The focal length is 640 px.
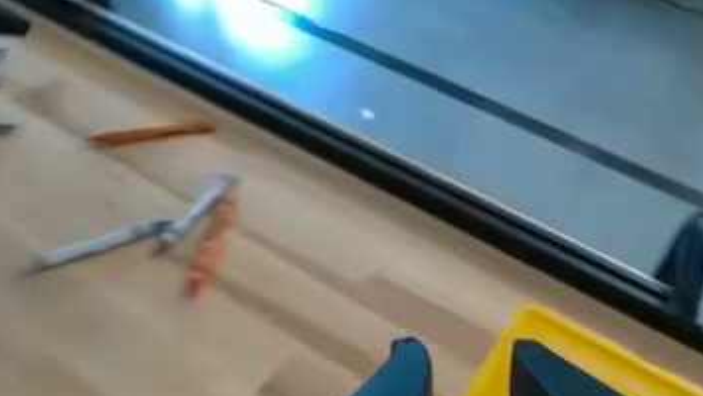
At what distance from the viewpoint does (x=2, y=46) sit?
1.950 feet

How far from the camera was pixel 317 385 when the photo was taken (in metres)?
0.365

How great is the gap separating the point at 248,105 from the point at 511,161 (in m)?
1.461

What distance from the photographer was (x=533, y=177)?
6.025 feet

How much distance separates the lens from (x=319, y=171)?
1.634 feet

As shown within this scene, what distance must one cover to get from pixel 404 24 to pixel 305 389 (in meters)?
2.200

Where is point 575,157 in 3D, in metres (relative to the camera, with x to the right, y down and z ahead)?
(0.680, -0.123, 1.909)

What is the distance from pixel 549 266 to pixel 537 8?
2.355 m

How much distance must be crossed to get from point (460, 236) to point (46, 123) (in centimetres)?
32.9

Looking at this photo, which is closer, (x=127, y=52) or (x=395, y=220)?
(x=395, y=220)

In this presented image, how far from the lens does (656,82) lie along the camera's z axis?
2.222 meters

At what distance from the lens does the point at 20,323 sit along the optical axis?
391 millimetres

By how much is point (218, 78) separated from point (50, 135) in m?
0.135

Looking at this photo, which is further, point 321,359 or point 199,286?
point 199,286

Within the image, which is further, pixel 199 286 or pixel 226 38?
pixel 226 38

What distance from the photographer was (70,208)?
461 mm

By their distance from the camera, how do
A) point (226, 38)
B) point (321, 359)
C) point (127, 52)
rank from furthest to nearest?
1. point (226, 38)
2. point (127, 52)
3. point (321, 359)

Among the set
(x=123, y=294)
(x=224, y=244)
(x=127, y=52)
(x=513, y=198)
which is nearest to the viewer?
(x=123, y=294)

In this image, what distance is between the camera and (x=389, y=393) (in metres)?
0.081

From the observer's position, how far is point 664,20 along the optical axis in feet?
8.348

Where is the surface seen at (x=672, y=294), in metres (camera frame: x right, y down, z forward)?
(0.207, 0.061, 0.391)

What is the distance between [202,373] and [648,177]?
1.779m

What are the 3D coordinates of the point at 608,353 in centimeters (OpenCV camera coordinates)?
(13.6, 8.2, 32.2)
